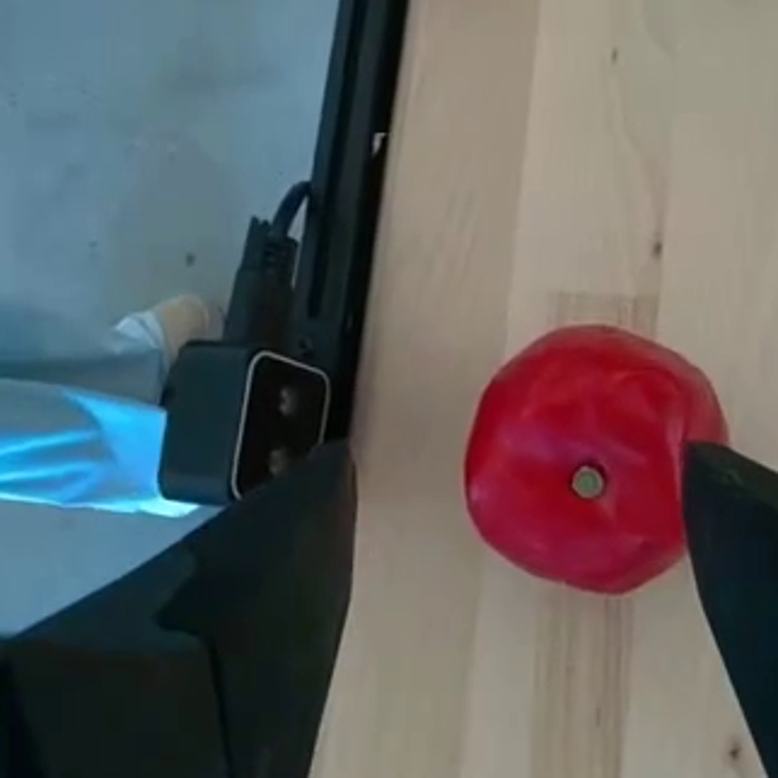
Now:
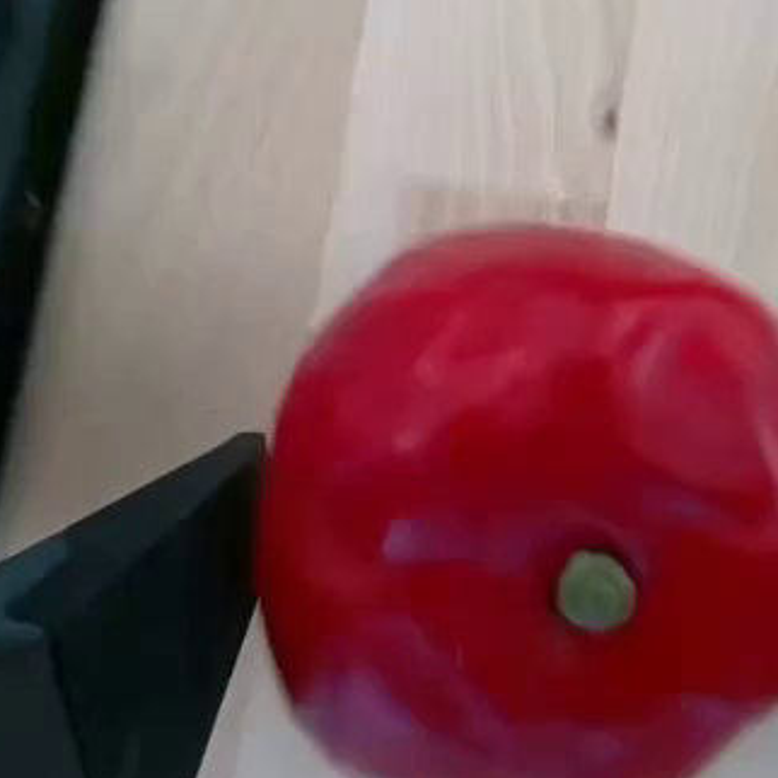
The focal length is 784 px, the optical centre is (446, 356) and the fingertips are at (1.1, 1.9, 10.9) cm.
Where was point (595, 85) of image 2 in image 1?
[648, 231]
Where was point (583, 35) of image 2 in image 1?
[639, 203]
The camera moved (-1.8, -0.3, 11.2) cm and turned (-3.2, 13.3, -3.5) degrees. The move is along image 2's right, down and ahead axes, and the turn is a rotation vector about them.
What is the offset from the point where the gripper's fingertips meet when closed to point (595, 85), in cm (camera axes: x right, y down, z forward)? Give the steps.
In image 1: (648, 231)
Lens distortion: small
Without the rotation = (648, 231) rotated by (3.2, -13.3, 3.5) degrees = (471, 197)
Shift in x = 471 - 595 = -124 px
Pixels from centre = 471 - 446 = 25 px
Depth = (focal length · move right - pixels from centre · move ahead) / shift = (784 · (-1.8) - 25 · 11.2) / (-124) = (-1411.2 - 280) / (-124) = -1691.2 / (-124) = 13.6 cm
Right of the camera = (x - centre x) · depth / focal length = (595 - 446) · 13.6 / 784 = 2.6 cm
Down from the camera = (y - centre y) · depth / focal length = (85 - 356) · 13.6 / 784 = -4.7 cm
From the fingertips = (right, down, depth) - fingertips = (2.6, -4.7, 13.6) - (1.1, 1.9, 10.9) = (1.5, -6.6, 2.7) cm
Between the fingers? no
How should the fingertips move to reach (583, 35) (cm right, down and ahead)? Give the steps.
In image 1: (639, 203)
Lens distortion: small
Without the rotation = (639, 203) rotated by (3.2, -13.3, 3.5) degrees = (465, 169)
Shift in y = 169 - 35 = 134 px
Pixels from centre = 169 - 356 = -187 px
Depth = (focal length · move down - pixels from centre · move ahead) / shift = (784 · (-0.3) - (-187) · 11.2) / 134 = (-235.2 - (-2094.4)) / 134 = 1859.2 / 134 = 13.9 cm
Right of the camera = (x - centre x) · depth / focal length = (583 - 446) · 13.9 / 784 = 2.4 cm
Down from the camera = (y - centre y) · depth / focal length = (35 - 356) · 13.9 / 784 = -5.7 cm
From the fingertips = (right, down, depth) - fingertips = (2.4, -5.7, 13.9) - (1.1, 1.9, 10.9) = (1.3, -7.6, 3.0) cm
Between the fingers? no
